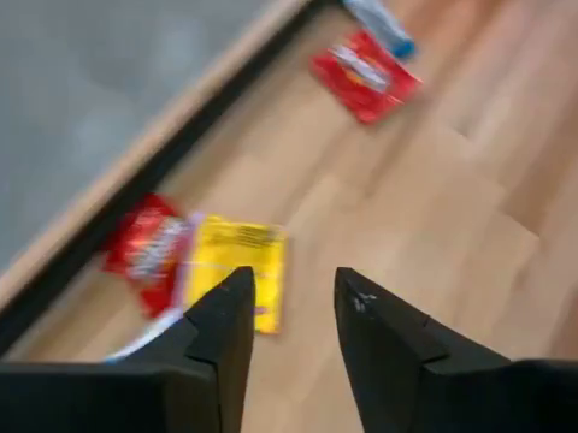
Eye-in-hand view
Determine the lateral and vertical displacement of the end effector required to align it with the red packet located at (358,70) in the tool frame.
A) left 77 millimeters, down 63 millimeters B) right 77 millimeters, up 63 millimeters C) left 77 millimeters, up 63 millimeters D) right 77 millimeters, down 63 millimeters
B
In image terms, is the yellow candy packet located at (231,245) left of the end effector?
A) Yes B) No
A
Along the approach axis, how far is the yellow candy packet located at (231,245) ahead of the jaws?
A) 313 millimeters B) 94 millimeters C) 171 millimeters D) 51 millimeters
C
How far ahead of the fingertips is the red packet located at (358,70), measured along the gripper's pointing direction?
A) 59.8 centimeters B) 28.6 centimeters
B
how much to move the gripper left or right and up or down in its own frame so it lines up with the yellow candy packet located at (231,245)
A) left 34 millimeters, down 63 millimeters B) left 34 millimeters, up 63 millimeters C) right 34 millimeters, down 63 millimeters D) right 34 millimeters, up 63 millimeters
A
